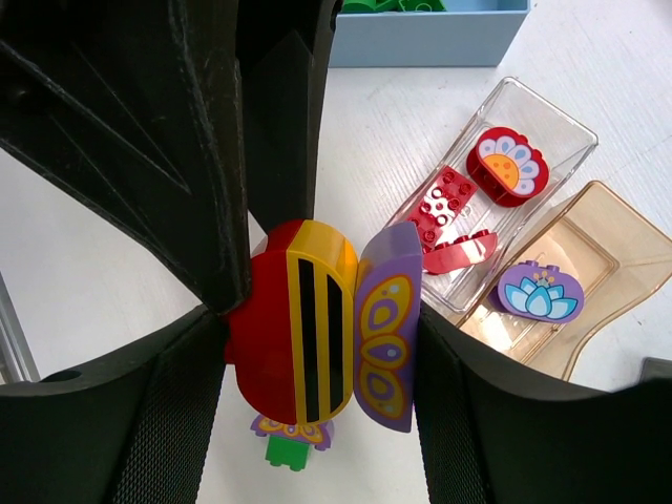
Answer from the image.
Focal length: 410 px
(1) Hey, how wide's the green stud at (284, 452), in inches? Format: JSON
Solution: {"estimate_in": 0.7}
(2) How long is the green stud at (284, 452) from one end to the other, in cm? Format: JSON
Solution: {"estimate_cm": 3.1}
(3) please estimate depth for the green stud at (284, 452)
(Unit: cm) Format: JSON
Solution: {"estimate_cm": 31.1}
